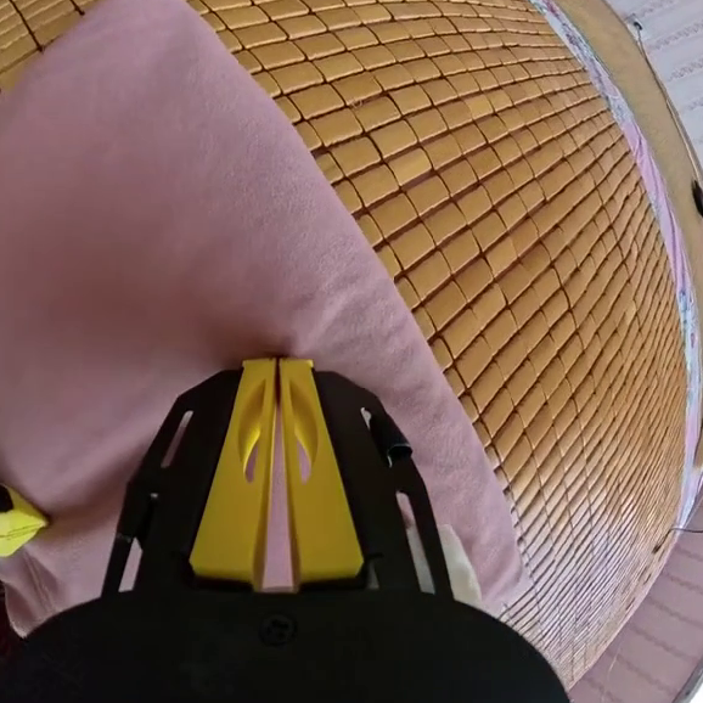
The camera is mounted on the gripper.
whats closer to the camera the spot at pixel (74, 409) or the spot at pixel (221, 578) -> the spot at pixel (221, 578)
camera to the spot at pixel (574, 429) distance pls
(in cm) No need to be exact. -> approx. 35 centimeters
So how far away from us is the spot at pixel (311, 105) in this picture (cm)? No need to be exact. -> approx. 21 centimeters
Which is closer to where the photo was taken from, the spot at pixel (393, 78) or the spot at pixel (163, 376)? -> the spot at pixel (163, 376)
